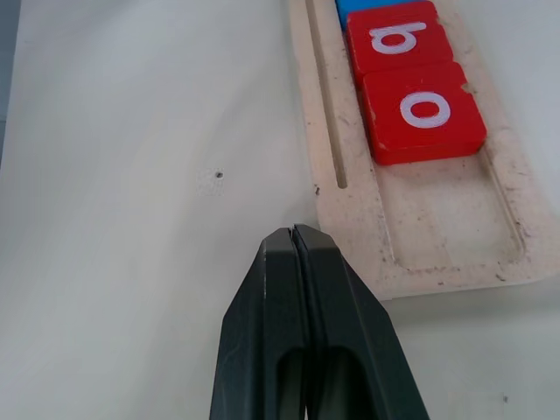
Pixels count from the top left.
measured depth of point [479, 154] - 10.5 cm
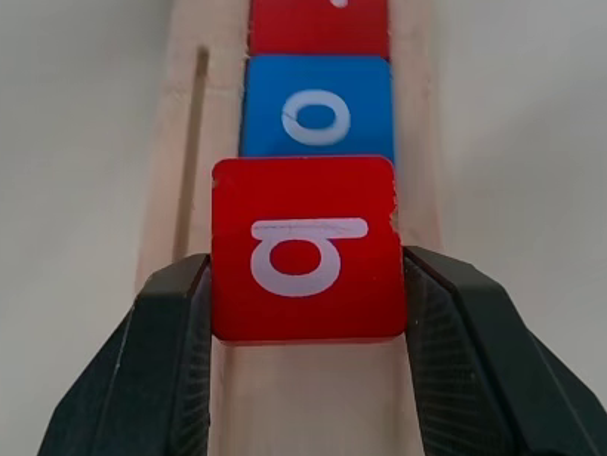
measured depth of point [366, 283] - 9.5 cm
